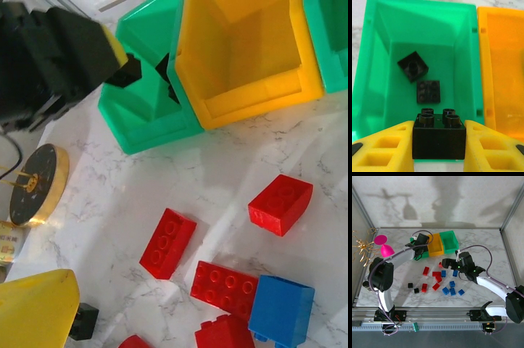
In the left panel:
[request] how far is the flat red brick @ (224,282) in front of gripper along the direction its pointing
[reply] ~10.7 centimeters
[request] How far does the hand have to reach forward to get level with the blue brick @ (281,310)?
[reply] ~6.7 centimeters
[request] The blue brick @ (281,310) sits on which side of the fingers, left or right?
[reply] Right
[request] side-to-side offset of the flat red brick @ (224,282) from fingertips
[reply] Right by 0.5 centimeters
